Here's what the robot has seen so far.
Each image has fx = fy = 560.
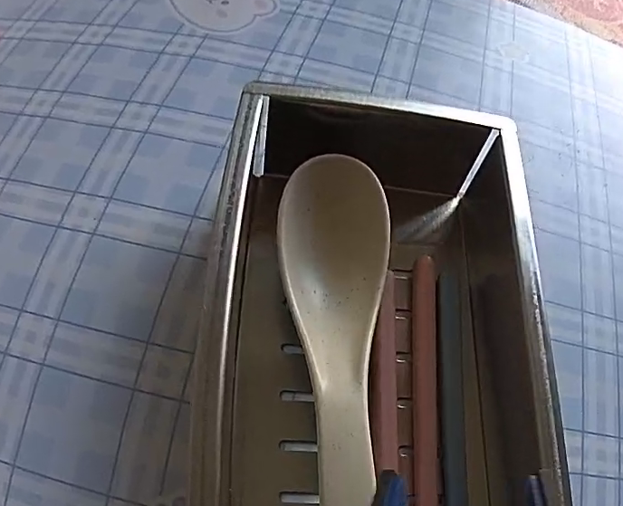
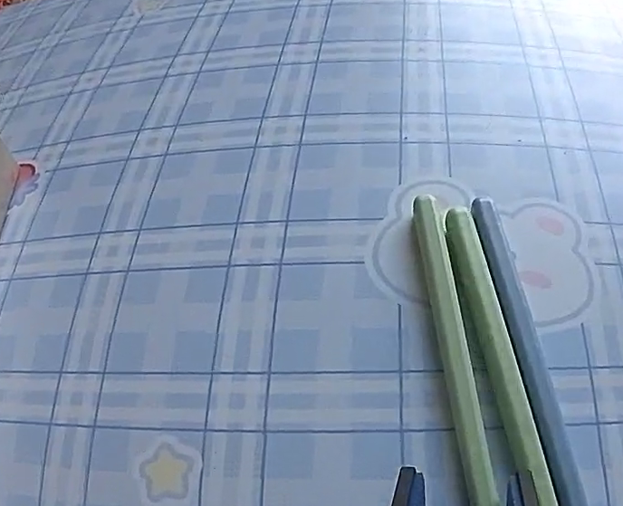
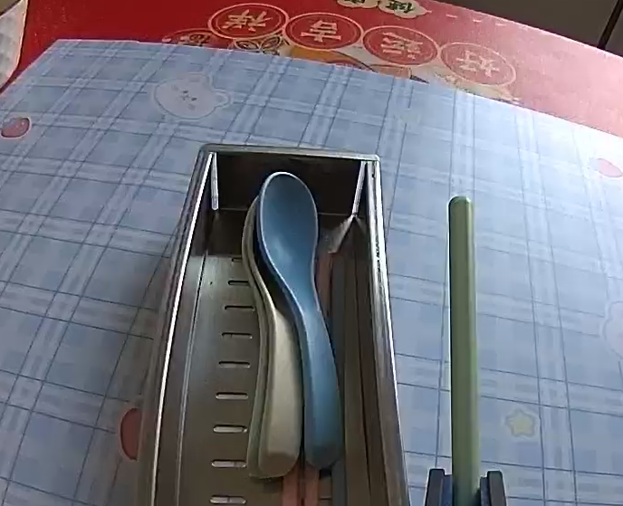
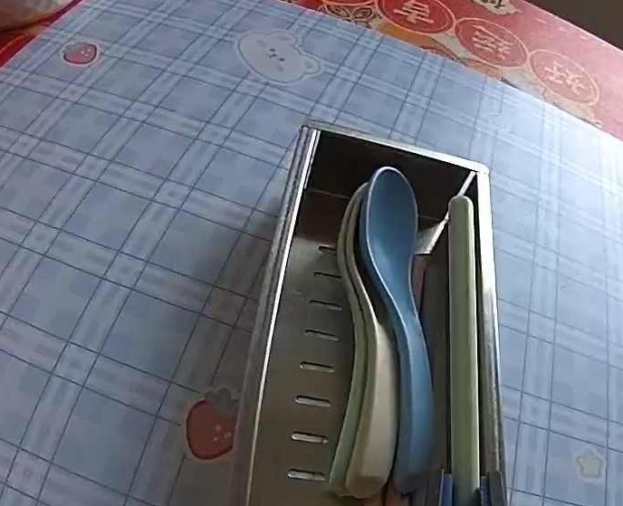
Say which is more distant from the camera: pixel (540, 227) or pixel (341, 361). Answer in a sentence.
From the camera's viewpoint, the farther of pixel (540, 227) and pixel (341, 361) is pixel (540, 227).

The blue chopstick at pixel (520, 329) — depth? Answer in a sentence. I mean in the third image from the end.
Looking through the camera, the blue chopstick at pixel (520, 329) is about 13.6cm away.

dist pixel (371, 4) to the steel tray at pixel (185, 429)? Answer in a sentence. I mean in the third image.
The actual distance between pixel (371, 4) and the steel tray at pixel (185, 429) is close to 47.7cm.

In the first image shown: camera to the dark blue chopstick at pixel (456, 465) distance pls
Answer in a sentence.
The dark blue chopstick at pixel (456, 465) appears at a camera distance of 16.0cm.

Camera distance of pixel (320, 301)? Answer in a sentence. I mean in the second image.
Relative to the camera, pixel (320, 301) sits at a depth of 15.6cm.

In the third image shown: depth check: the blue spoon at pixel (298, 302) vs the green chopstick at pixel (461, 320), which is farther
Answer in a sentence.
Of the blue spoon at pixel (298, 302) and the green chopstick at pixel (461, 320), the camera is farther from the blue spoon.

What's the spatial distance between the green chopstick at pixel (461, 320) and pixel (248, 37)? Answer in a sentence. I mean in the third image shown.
The real-world distance between the green chopstick at pixel (461, 320) and pixel (248, 37) is approximately 40.8cm.

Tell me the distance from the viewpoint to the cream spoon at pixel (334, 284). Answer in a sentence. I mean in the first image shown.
The z-distance from the camera to the cream spoon at pixel (334, 284) is 17.2cm.

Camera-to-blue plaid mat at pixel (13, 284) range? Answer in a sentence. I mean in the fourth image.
The blue plaid mat at pixel (13, 284) appears at a camera distance of 23.6cm.

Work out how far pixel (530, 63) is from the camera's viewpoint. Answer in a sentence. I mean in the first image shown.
By my estimate, pixel (530, 63) is 28.0cm from the camera.

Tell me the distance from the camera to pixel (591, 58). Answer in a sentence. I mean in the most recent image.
The distance from the camera to pixel (591, 58) comes out to 49.3cm.

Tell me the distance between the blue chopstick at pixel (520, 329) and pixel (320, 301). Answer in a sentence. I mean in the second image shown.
distance from the blue chopstick at pixel (520, 329) to pixel (320, 301) is roughly 5.5cm

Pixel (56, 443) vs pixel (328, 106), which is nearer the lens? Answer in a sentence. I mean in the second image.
Of pixel (56, 443) and pixel (328, 106), the camera is closer to pixel (56, 443).

